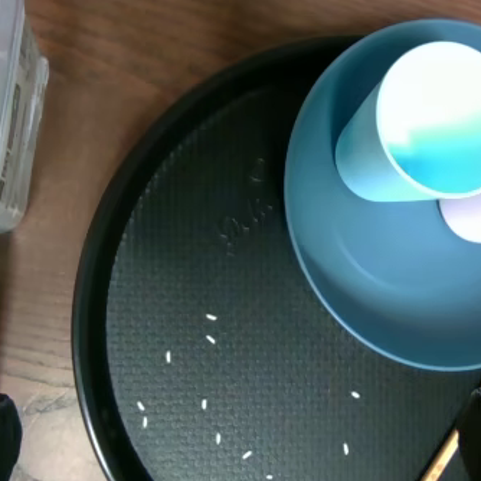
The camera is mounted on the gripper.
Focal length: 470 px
- From the wrist camera view, how far is the round black tray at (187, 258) from the fingertips?
- ~7.6 inches
- How far do the arm's fingertips sit from the light-blue cup?
- ~8.8 inches
- how much to nudge the hand left or right for the dark-blue plate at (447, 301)
- right by 5.3 inches
- Along the gripper's forward direction, how far do the fingertips have left to the dark-blue plate?
- ~7.4 inches
